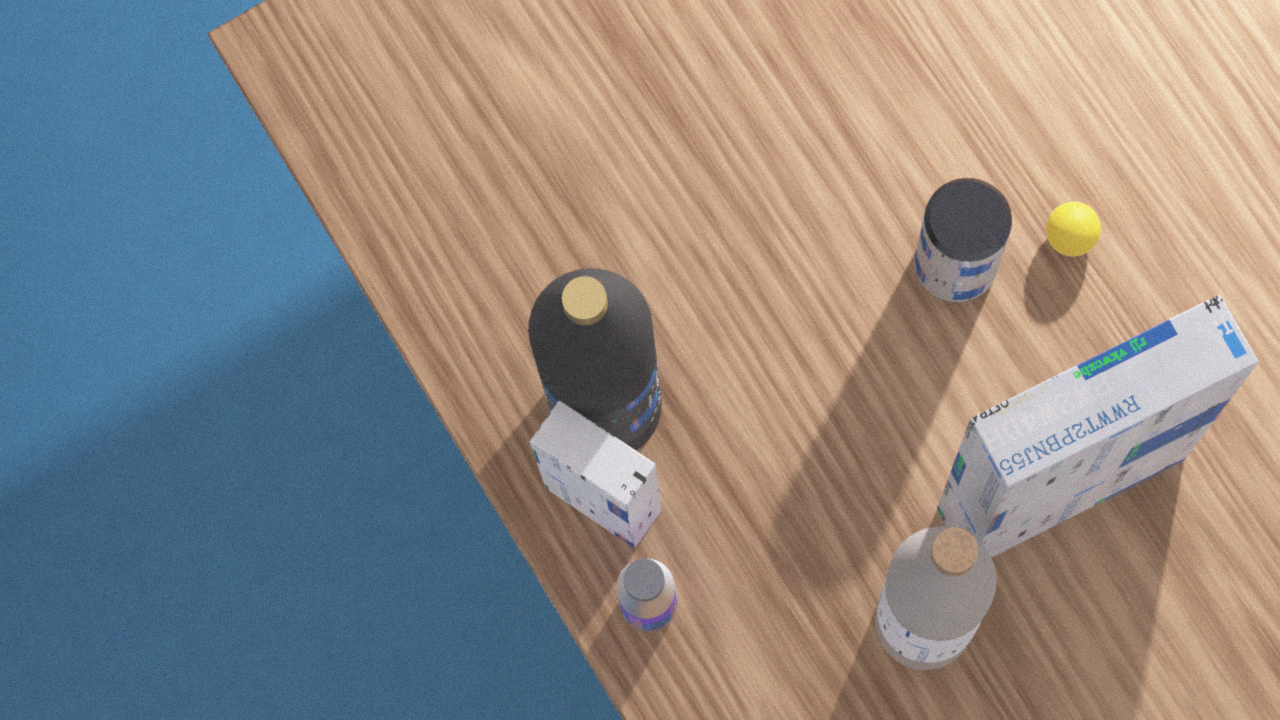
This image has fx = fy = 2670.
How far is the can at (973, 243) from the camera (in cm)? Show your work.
Actual span ≈ 6.3 cm
Edge pixels: (921, 226), (1002, 253)
Span in pixels = sqrt((1002 - 921)^2 + (253 - 226)^2) = 85 px
Depth = focal length * actual span / span in pixels = 2670 * 6.3 / 85 = 197.9 cm
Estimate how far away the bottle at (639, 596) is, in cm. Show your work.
Actual span ≈ 4.2 cm
Edge pixels: (618, 596), (675, 596)
Span in pixels = 675 - 618 = 57 px
Depth = focal length * actual span / span in pixels = 2670 * 4.2 / 57 = 196.7 cm
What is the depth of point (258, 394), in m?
3.012
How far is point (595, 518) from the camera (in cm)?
206.5
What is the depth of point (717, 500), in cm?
208.3
